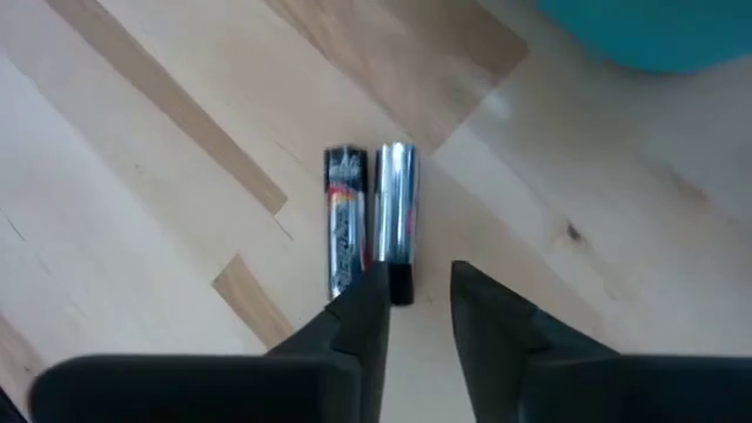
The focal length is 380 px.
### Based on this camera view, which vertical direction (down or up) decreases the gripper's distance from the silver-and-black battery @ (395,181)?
Up.

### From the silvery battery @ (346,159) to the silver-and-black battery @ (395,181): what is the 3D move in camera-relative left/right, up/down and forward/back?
Right by 0.016 meters, down by 0.007 meters, back by 0.001 meters.

